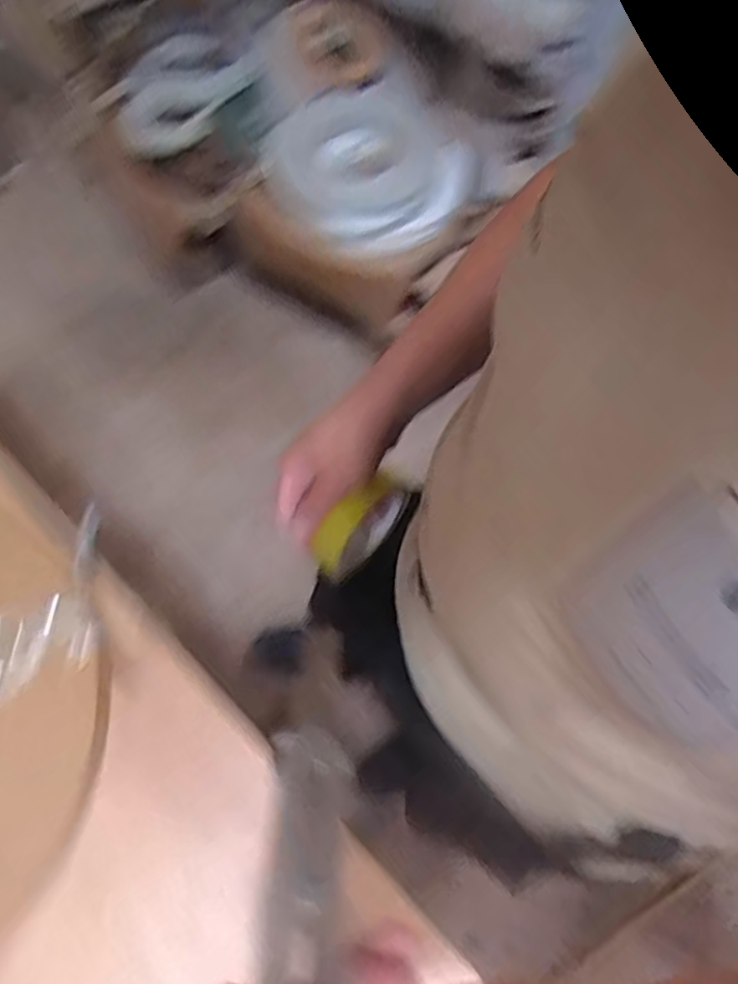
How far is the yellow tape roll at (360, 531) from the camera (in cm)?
52.6
